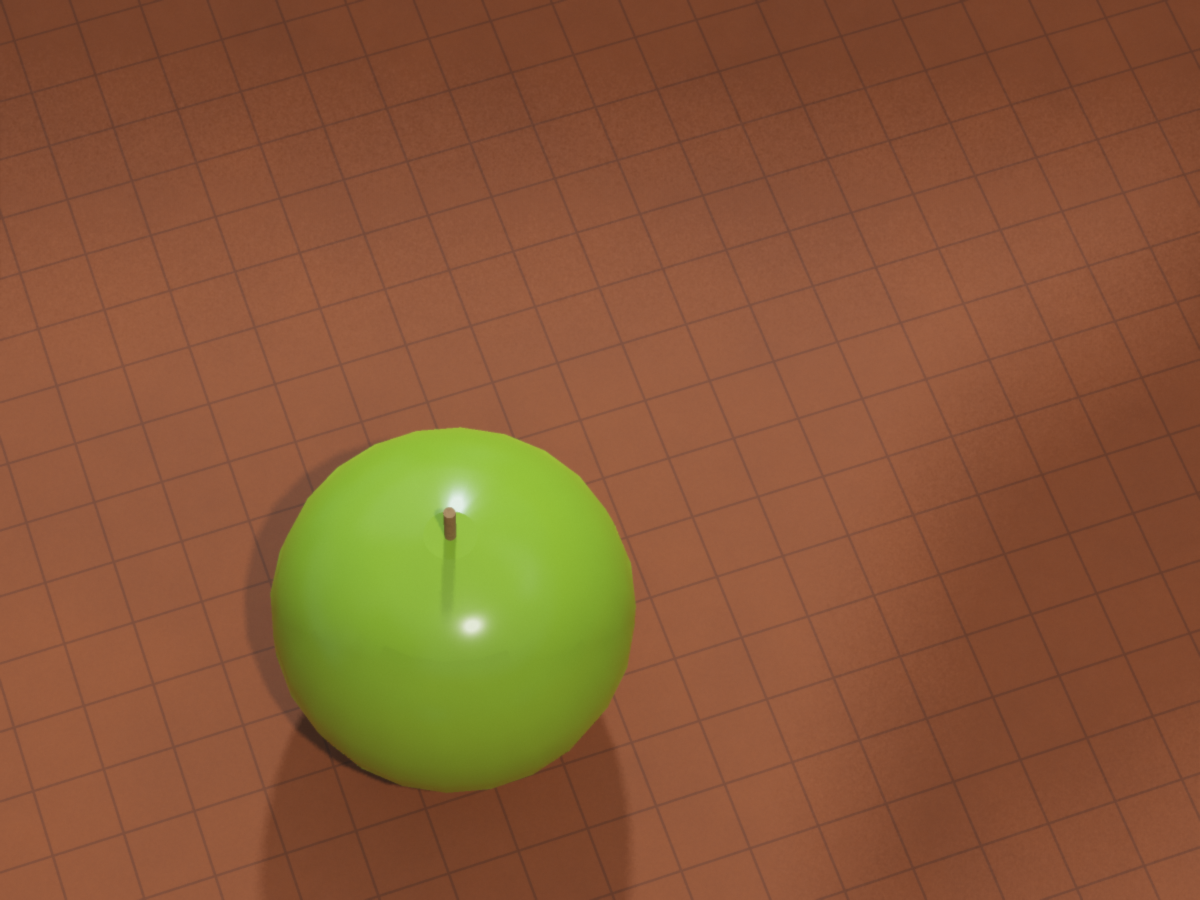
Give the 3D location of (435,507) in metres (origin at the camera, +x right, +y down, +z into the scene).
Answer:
(-0.033, 0.012, 0.731)

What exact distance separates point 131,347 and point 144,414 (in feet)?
0.06

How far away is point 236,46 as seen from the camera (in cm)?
86.5

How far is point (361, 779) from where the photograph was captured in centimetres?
77.9

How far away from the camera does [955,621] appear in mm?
799

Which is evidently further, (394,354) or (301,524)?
(394,354)

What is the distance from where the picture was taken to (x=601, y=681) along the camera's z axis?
74.2cm

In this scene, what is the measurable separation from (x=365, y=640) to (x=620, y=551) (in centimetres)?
5.9

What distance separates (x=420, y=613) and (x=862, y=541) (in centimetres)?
12.7

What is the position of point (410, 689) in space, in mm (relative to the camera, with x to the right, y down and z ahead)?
(-38, 48, 725)

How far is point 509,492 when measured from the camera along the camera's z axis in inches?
28.94

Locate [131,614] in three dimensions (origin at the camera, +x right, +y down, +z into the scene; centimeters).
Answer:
(-10.3, 3.6, 79.6)

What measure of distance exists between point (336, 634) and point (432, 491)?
0.114 feet

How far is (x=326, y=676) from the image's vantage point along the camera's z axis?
2.405ft

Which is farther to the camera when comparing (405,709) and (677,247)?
(677,247)

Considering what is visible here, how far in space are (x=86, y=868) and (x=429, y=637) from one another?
10.2cm

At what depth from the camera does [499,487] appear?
735 mm

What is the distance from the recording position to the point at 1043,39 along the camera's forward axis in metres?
0.87

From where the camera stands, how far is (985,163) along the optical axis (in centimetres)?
85.4

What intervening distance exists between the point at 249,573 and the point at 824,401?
13.6 cm

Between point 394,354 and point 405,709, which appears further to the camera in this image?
point 394,354
